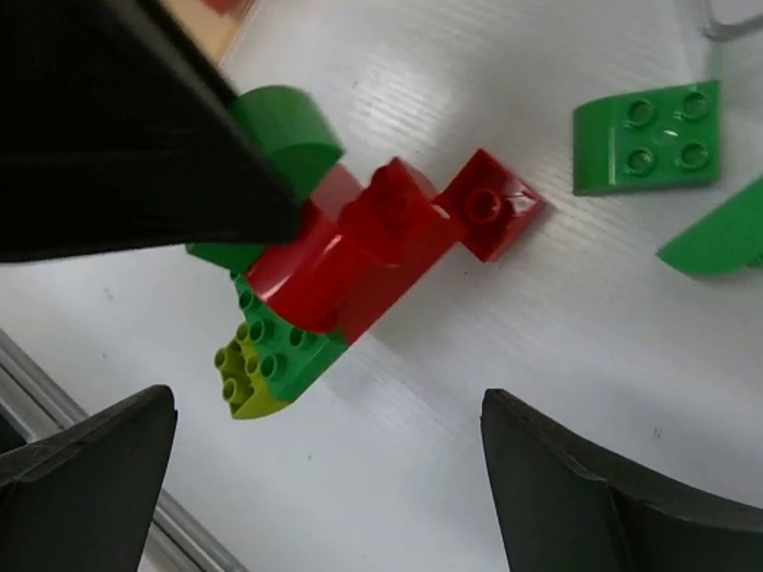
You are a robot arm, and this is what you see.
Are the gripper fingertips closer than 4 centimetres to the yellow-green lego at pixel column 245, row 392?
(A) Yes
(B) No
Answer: B
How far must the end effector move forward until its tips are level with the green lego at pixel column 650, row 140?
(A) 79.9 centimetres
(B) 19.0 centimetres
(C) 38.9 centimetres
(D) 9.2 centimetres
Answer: D
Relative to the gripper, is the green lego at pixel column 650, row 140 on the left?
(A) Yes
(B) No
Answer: B
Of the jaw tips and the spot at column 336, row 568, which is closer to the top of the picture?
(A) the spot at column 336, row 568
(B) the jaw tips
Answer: B
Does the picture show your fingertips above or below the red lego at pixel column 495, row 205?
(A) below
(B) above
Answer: A
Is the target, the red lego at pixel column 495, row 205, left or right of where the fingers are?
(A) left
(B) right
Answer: B
